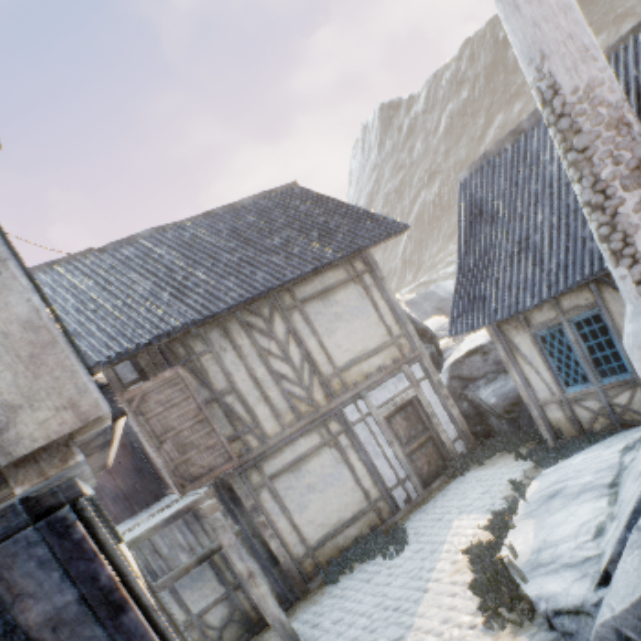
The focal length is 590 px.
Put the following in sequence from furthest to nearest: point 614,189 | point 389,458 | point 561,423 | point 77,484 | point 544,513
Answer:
point 389,458 → point 561,423 → point 544,513 → point 614,189 → point 77,484

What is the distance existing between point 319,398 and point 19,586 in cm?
1152

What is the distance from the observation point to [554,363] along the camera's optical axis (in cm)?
1068

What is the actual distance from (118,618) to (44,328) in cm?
90

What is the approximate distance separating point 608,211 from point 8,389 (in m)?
7.65

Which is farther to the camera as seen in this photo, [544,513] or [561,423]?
[561,423]

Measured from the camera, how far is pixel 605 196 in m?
7.41

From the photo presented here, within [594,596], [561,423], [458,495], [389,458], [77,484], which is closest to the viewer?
[77,484]

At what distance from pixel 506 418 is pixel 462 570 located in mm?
6046

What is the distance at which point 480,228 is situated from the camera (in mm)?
12298

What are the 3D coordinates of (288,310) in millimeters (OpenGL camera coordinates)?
(-620, 133, -13438)

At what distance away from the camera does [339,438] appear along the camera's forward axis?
1296 centimetres

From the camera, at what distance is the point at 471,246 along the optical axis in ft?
40.9

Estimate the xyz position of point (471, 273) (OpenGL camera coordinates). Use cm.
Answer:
(318, 92, -1208)

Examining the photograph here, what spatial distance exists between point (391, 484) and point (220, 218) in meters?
8.14

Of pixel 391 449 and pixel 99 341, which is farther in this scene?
pixel 391 449

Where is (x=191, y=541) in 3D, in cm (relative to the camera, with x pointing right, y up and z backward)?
(-204, -360, -941)

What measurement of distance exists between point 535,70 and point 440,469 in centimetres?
911

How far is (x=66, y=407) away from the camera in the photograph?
1.37 m

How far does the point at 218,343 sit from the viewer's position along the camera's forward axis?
496 inches

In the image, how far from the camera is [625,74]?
31.0 feet

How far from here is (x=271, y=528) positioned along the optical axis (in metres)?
11.8
